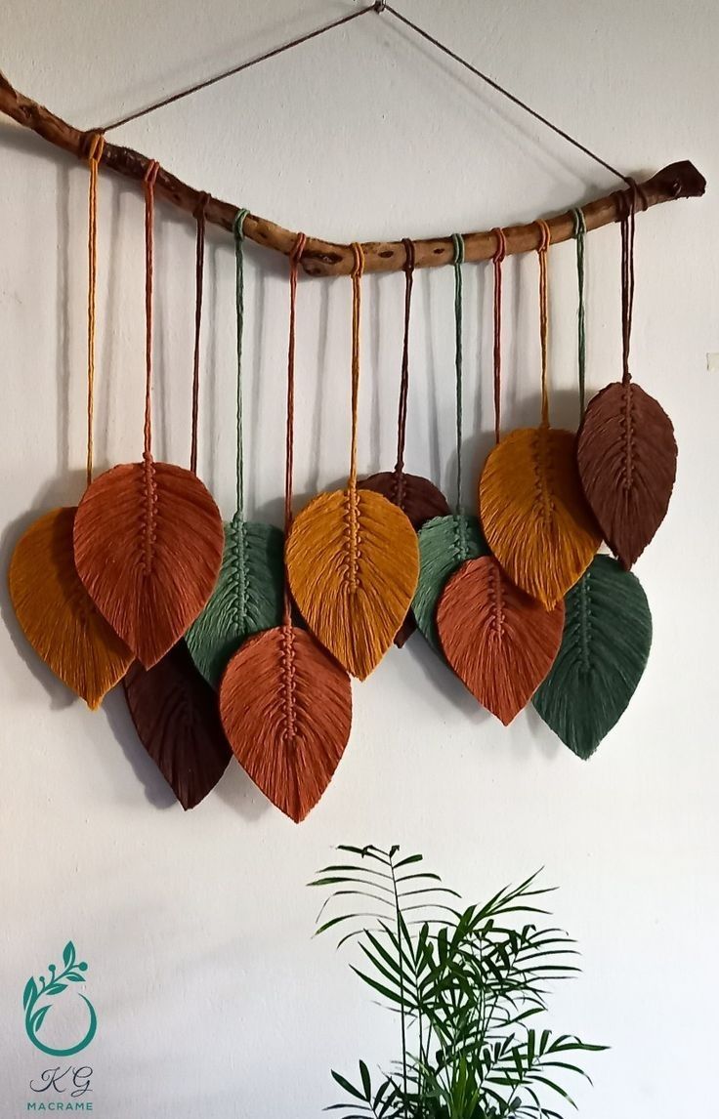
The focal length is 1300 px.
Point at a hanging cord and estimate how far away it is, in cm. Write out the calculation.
Pixel: (289, 411)
Edges: (285, 626), (299, 232)
Size in the image = √((299 - 285)² + (626 - 232)²) = 394 px
Actual size ≈ 38.2 cm
Depth = focal length · actual size / size in the image = 1300 · 38.2 / 394 = 126.0 cm
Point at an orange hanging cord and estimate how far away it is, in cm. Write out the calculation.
Pixel: (93, 273)
Edges: (90, 481), (97, 132)
Size in the image = √((97 - 90)² + (481 - 132)²) = 349 px
Actual size ≈ 32.9 cm
Depth = focal length · actual size / size in the image = 1300 · 32.9 / 349 = 122.6 cm
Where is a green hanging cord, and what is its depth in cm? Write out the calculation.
Pixel: (241, 330)
Edges: (241, 209), (241, 518)
Size in the image = 518 - 209 = 309 px
Actual size ≈ 29.5 cm
Depth = focal length · actual size / size in the image = 1300 · 29.5 / 309 = 124.1 cm
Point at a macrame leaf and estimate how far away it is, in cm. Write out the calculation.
Pixel: (149, 553)
Edges: (147, 461), (151, 665)
Size in the image = √((151 - 147)² + (665 - 461)²) = 204 px
Actual size ≈ 19.2 cm
Depth = focal length · actual size / size in the image = 1300 · 19.2 / 204 = 122.4 cm
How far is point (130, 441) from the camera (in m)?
1.280
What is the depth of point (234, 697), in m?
1.223
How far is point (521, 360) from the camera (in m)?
1.309
